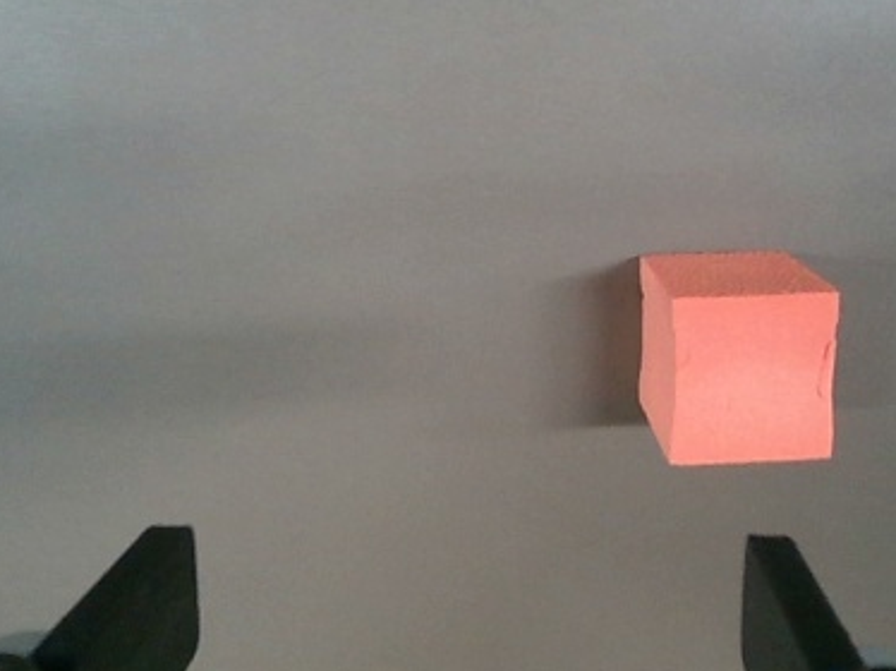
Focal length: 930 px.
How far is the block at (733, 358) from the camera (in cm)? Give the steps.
Real size ~ 7.0 cm
Endpoints: (643, 358), (832, 358)
Size in pixels = 832 - 643 = 189 px
Distance = focal length * real size / size in pixels = 930 * 7.0 / 189 = 34.4 cm
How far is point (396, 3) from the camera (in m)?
0.344
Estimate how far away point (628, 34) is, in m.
0.350
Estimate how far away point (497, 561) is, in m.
0.399
